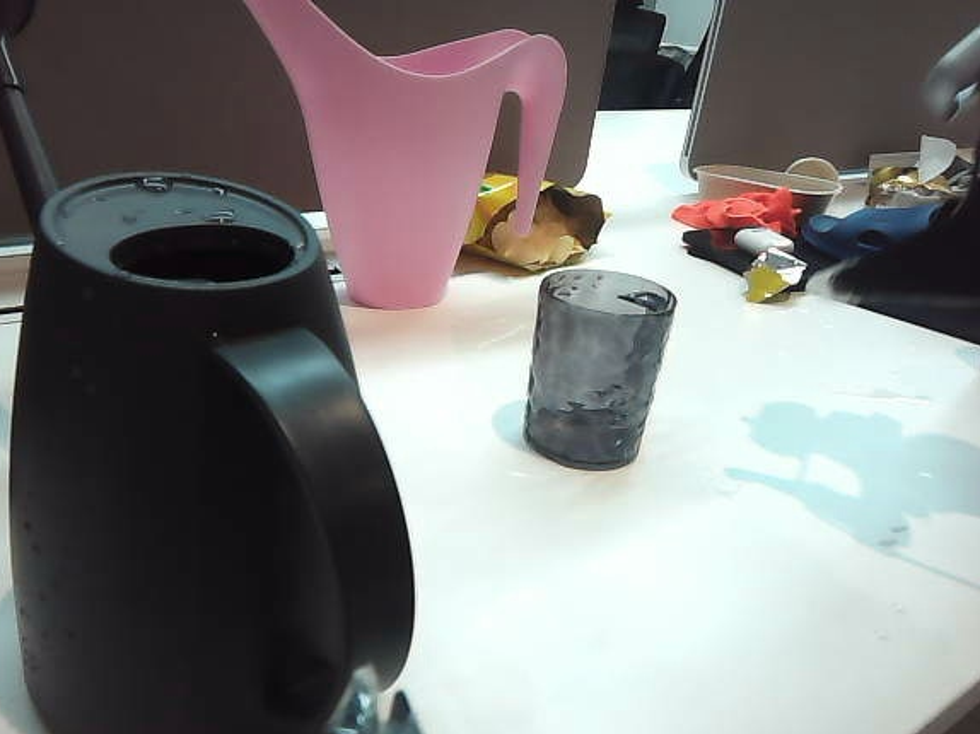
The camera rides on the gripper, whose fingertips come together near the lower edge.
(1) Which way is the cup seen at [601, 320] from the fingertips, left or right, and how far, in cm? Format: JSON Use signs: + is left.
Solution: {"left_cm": -8.6}
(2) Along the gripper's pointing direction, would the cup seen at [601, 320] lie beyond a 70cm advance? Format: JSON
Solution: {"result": false}
